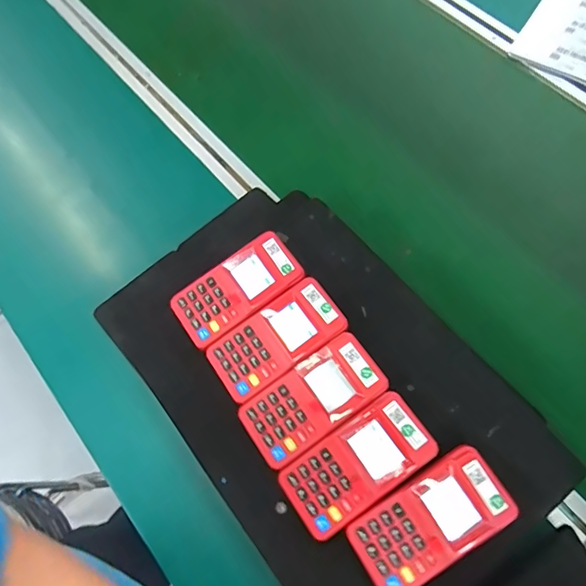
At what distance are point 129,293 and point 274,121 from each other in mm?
564

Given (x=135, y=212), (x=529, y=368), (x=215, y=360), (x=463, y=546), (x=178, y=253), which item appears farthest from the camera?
(x=529, y=368)

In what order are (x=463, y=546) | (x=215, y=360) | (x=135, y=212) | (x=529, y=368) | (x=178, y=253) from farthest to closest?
(x=529, y=368), (x=135, y=212), (x=178, y=253), (x=215, y=360), (x=463, y=546)

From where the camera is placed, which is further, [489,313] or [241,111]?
[241,111]

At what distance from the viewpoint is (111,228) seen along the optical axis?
0.607m

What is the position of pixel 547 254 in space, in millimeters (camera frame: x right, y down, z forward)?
(434, -65, 769)

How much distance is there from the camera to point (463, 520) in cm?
34.6

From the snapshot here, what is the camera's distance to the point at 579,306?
0.752 m

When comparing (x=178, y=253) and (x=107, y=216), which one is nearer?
(x=178, y=253)

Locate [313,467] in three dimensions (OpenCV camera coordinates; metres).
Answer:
(0.017, 0.143, 0.370)

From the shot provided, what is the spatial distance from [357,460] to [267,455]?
75mm

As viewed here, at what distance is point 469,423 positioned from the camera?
0.390 m

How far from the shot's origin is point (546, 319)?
0.774m

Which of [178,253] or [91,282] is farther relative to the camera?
[91,282]

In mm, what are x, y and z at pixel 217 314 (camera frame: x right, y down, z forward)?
(-71, 21, 424)

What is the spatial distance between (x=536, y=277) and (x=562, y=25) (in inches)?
14.98

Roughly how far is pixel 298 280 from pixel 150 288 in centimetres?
19.6

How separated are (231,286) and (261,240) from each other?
53 millimetres

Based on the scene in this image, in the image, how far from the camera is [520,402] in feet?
1.269

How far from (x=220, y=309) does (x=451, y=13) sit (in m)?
0.586

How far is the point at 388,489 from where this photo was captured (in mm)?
358

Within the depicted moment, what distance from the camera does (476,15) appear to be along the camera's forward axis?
2.187ft

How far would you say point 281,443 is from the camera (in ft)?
1.242
